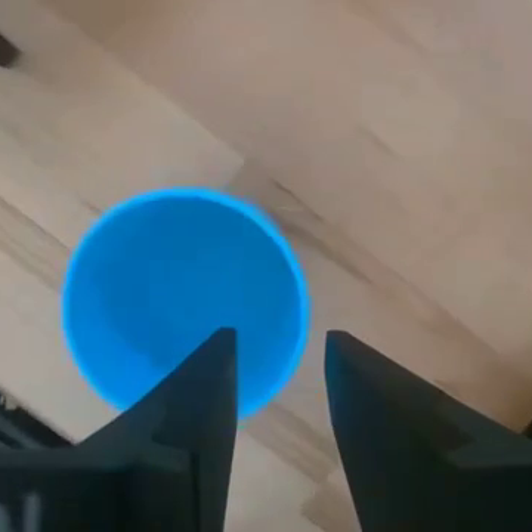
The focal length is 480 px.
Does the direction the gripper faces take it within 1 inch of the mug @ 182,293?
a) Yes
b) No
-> b
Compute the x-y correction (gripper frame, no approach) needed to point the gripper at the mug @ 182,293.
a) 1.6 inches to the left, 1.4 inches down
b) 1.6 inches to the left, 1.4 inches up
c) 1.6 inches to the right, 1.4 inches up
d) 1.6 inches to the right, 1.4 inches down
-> a
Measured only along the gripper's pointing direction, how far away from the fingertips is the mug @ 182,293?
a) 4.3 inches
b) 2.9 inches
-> a
